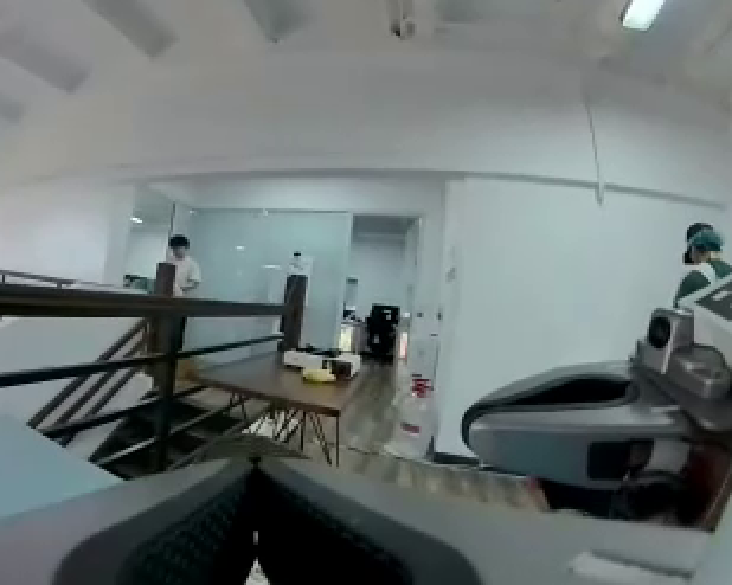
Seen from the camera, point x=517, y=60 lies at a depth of 269.7 cm.
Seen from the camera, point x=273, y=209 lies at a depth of 467.0 cm.
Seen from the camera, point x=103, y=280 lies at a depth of 314.0 cm.
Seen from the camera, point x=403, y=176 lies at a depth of 288.8 cm.
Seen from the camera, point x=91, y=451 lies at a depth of 202.2 cm.
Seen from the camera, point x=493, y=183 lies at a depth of 274.3 cm.
